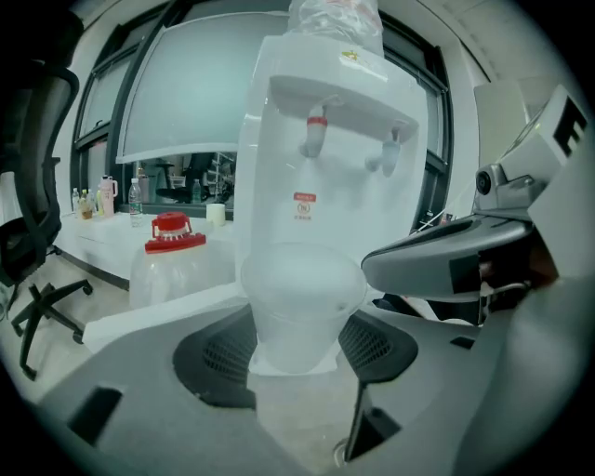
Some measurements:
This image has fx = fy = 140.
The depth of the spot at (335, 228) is 23 cm.
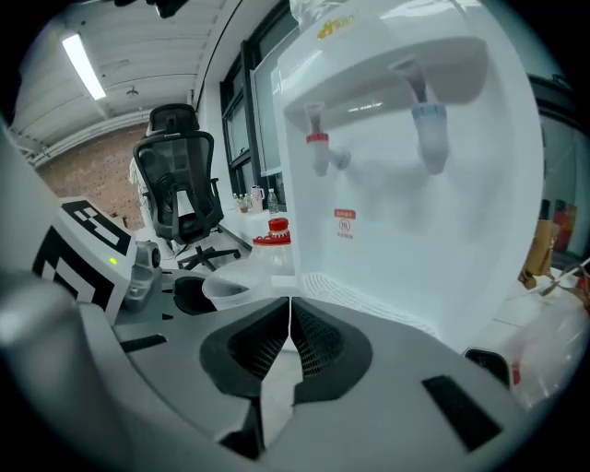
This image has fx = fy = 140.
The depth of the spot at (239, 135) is 158 cm.
